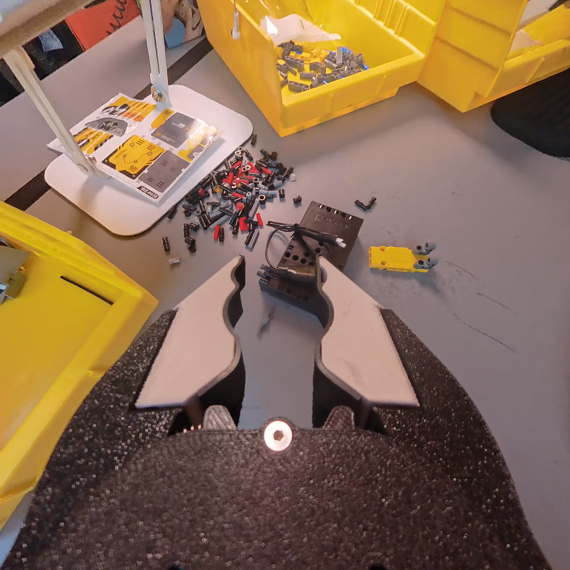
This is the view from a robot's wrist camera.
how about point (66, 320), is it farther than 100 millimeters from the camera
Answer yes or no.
Yes.
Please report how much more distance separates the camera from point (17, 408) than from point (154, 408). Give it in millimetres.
It's 134 millimeters deeper.
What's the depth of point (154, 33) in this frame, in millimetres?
Roughly 254 millimeters from the viewpoint.
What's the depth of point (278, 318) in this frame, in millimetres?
226 millimeters from the camera.
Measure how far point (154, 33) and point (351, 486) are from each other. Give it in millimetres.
That's roughly 398 millimeters.
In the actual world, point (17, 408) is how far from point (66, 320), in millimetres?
It comes to 75 millimeters.
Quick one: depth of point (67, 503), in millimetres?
About 45 millimeters.
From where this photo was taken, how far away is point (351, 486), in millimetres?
It's 45 millimeters away.
